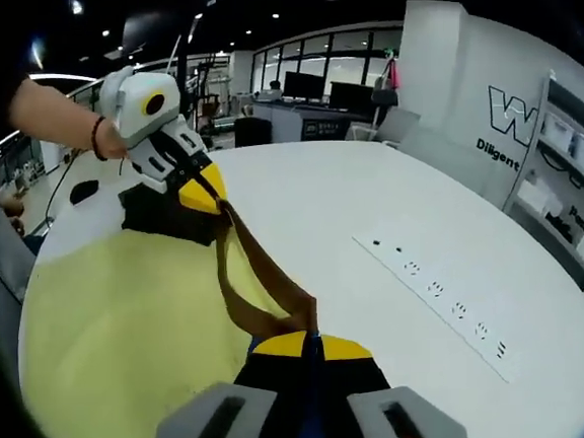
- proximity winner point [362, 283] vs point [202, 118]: point [362, 283]
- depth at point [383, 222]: 31.6 cm
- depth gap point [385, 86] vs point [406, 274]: 166.6 cm
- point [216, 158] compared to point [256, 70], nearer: point [216, 158]
